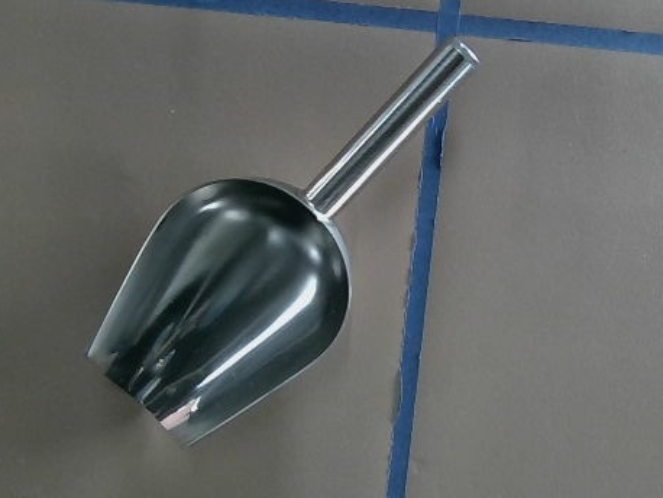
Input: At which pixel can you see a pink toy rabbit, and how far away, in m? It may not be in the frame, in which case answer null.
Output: null
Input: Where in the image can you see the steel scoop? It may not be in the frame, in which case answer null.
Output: (223,306)
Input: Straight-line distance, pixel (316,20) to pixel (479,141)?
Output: 0.100 m
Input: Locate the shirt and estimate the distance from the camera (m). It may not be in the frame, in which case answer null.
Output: null
